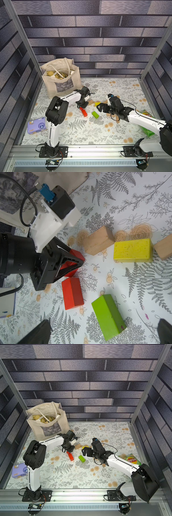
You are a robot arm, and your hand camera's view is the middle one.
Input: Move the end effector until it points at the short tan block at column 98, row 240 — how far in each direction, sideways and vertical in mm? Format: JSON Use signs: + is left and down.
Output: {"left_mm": 9, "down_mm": -25}
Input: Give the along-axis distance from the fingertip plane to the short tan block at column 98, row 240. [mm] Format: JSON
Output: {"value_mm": 153}
